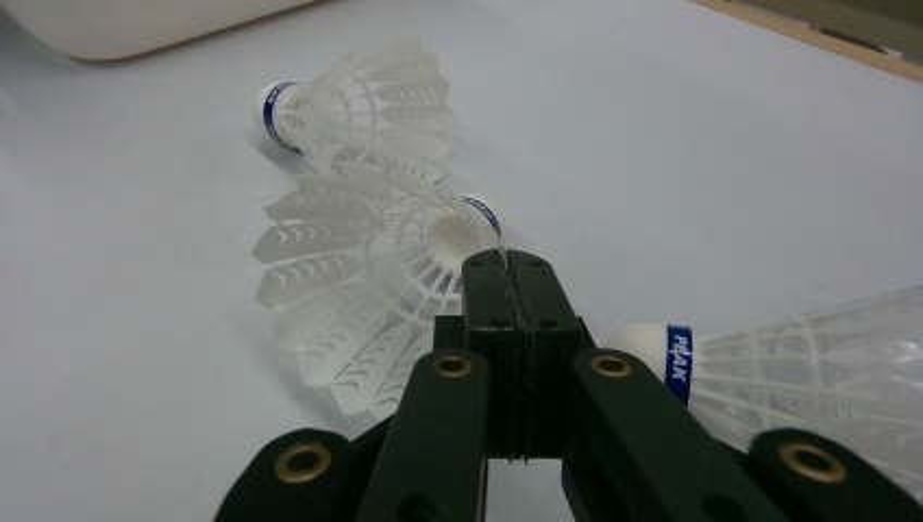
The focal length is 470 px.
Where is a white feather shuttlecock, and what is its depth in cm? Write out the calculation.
Position in the image: (371, 242)
Edge pixels: (299, 356), (415, 179)
Apparent size = sqrt((415 - 299)^2 + (356 - 179)^2) = 212 px
True size ≈ 5.8 cm
Distance = focal length * true size / apparent size = 470 * 5.8 / 212 = 12.9 cm
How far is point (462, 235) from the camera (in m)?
0.140
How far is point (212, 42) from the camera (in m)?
0.262
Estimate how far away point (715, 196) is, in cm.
20.2
